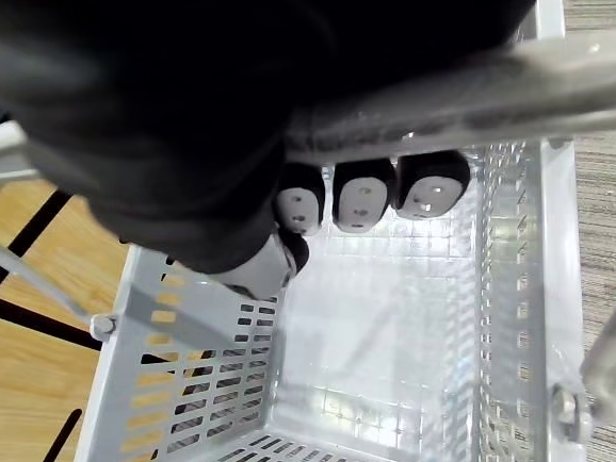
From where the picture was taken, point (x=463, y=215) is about 329 mm away.
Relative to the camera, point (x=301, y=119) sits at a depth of 64 mm.
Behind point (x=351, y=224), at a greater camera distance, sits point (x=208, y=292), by 176 mm.
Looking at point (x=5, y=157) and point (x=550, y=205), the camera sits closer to point (x=5, y=157).
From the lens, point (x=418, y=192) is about 94 mm away.
